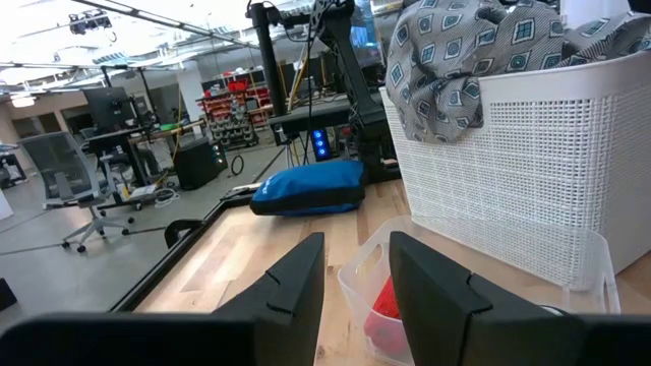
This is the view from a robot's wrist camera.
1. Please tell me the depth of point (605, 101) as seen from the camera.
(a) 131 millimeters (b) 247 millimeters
b
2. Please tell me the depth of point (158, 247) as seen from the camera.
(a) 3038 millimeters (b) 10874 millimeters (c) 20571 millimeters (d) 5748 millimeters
a
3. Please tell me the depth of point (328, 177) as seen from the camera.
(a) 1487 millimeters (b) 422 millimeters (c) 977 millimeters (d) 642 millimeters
d
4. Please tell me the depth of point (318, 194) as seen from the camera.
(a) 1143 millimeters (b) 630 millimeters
b
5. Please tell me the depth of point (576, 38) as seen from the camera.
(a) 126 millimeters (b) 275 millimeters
b
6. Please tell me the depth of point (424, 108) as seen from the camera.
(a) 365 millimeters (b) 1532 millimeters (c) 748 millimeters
a
